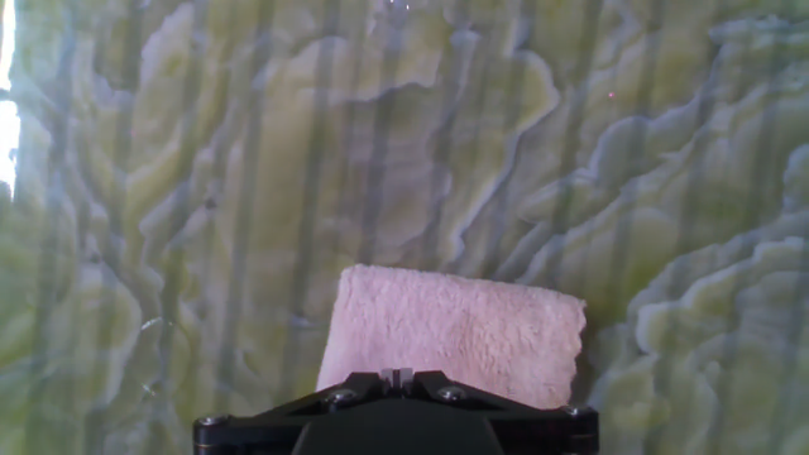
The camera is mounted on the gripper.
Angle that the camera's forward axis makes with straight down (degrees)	4
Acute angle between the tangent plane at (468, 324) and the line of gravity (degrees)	78
